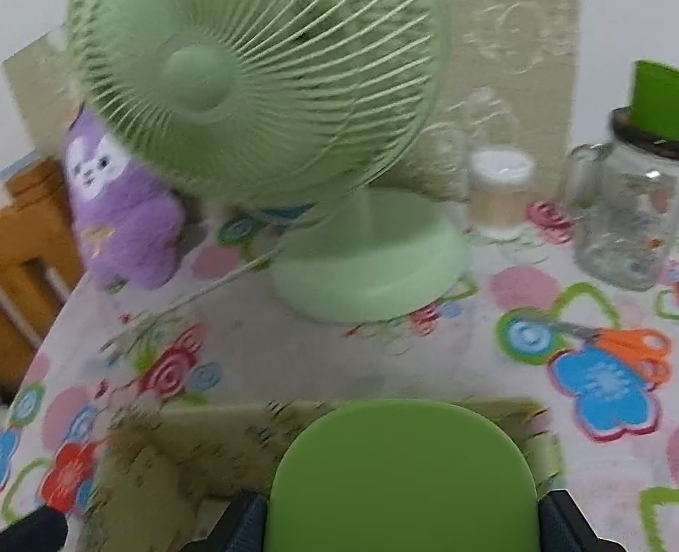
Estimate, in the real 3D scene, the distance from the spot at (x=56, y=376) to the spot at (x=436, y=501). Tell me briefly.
Looks like 41 centimeters.

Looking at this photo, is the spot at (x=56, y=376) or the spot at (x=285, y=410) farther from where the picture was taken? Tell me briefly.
The spot at (x=56, y=376) is deeper.

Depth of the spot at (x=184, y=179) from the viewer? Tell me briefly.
Looks like 26 centimeters.

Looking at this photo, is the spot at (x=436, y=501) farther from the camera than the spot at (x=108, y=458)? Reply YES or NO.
NO.

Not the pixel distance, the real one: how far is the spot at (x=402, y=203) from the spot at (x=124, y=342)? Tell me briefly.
Somewhere around 29 centimeters.

